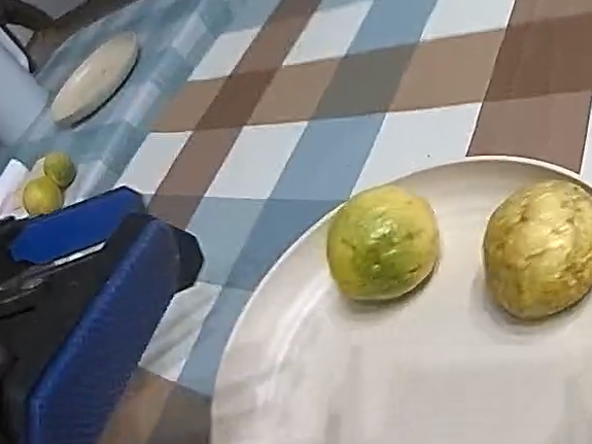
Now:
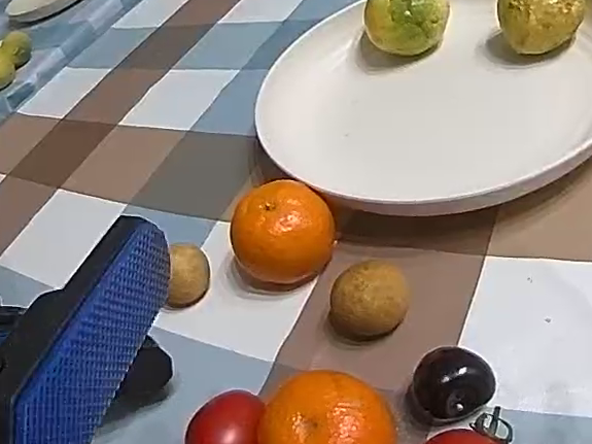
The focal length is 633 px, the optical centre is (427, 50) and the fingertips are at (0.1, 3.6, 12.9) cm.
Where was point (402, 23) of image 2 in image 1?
[371, 278]
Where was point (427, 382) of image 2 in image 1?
out of view
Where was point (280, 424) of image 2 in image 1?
out of view
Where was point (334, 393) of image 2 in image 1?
out of view
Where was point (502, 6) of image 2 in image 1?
[489, 261]
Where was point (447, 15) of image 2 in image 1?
[435, 242]
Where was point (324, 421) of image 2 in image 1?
out of view
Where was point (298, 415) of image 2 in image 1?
out of view
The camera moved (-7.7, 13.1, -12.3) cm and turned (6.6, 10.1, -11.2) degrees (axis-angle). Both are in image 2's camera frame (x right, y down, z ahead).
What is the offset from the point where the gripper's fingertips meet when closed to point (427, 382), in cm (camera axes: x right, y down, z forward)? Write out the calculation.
Same point in image 1: out of view, so can't triangulate
Depth by eye ≈ 17.9 cm
Right of the camera ≈ 0.0 cm
Down from the camera ≈ 10.4 cm
Offset = (right, down, depth) - fingertips = (0.0, 10.4, 17.9) - (0.1, 3.6, 12.9) = (-0.1, 6.8, 5.0) cm
Between the fingers? no
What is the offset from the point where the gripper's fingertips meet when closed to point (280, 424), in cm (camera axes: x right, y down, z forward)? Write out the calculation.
Same point in image 1: out of view, so can't triangulate
Depth by eye ≈ 15.9 cm
Right of the camera ≈ -4.3 cm
Down from the camera ≈ 11.0 cm
Offset = (right, down, depth) - fingertips = (-4.3, 11.0, 15.9) - (0.1, 3.6, 12.9) = (-4.4, 7.4, 3.0) cm
Between the fingers? no
